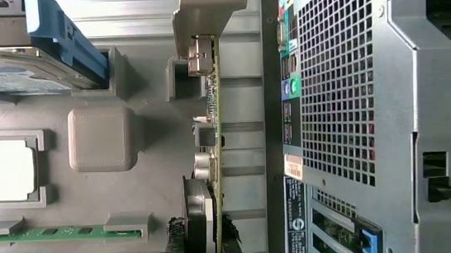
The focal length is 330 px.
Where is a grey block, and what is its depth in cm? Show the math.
Position in the image: (105, 134)
Edges: (104, 106), (104, 171)
Size in the image = 171 - 106 = 65 px
Physical size: about 2.9 cm
Depth = focal length * physical size / size in the image = 330 * 2.9 / 65 = 14.7 cm
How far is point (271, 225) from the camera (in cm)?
28.2
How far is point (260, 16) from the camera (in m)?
0.274
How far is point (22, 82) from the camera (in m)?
0.209
